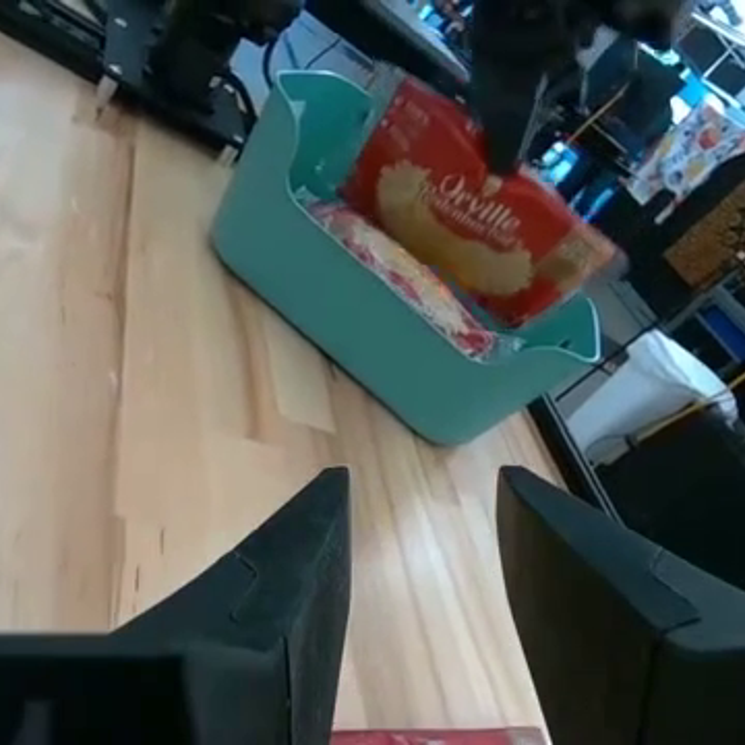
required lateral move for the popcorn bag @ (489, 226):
Right
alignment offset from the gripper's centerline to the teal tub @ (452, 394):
4.3 cm to the right, then 11.0 cm down
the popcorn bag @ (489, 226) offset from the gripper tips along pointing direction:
32.8 cm
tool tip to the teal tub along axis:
31.1 cm
